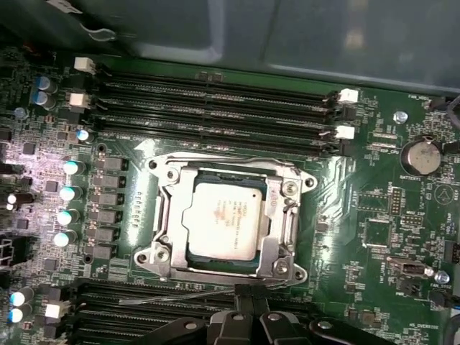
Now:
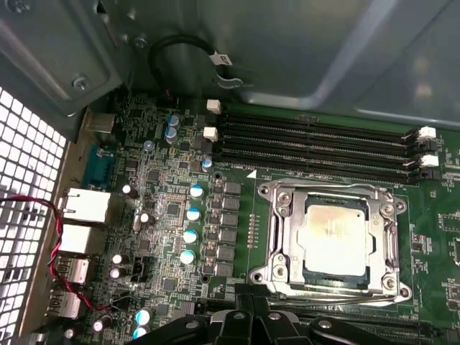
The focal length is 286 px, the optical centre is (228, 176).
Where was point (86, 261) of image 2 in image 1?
out of view
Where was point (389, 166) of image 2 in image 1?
[304, 136]
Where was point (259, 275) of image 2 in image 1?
[143, 257]
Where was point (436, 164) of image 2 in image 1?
[350, 136]
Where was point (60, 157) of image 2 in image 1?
out of view
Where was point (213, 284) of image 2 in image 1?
[96, 264]
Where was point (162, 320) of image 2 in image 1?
[44, 299]
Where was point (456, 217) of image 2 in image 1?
[374, 195]
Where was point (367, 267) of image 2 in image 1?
[258, 250]
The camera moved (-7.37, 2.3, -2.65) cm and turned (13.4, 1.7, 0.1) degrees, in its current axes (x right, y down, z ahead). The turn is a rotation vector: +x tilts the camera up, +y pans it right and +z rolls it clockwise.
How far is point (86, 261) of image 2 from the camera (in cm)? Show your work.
In image 1: out of view, so can't triangulate
Depth by eye ≈ 16.0 cm
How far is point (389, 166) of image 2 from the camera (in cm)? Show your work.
In image 1: (304, 136)
Lens distortion: small
With the camera's turn undone = (304, 136) rotated by (-13.4, -1.7, -0.1) degrees = (295, 203)
Shift in x = 295 - 389 = -94 px
Pixels from centre = 295 - 228 = 67 px
Depth = (focal length × move right - pixels from centre × move ahead) / shift = (286 × (-7.37) - 67 × (-2.65)) / (-94) = (-2107.82 - (-177.55)) / (-94) = -1930.27 / (-94) = 20.5 cm
